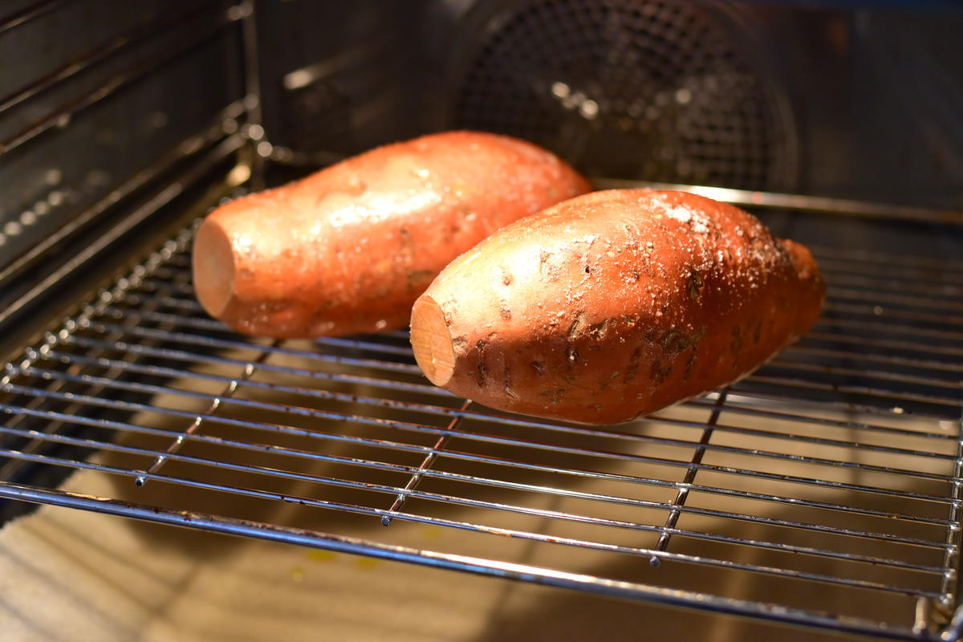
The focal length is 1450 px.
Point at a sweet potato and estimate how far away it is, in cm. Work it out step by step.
Pixel: (613, 305)
Edges: (411, 337), (818, 274)
Size in pixels = sqrt((818 - 411)^2 + (337 - 274)^2) = 412 px
Real size: about 15.2 cm
Depth = focal length * real size / size in pixels = 1450 * 15.2 / 412 = 53.5 cm
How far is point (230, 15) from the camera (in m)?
0.727
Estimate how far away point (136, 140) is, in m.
0.679
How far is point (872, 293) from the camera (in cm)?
66.4
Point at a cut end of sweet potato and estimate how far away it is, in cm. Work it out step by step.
Pixel: (213, 268)
Edges: (209, 218), (216, 316)
Size in pixels = sqrt((216 - 209)^2 + (316 - 218)^2) = 98 px
Real size: about 4.0 cm
Depth = focal length * real size / size in pixels = 1450 * 4.0 / 98 = 59.2 cm
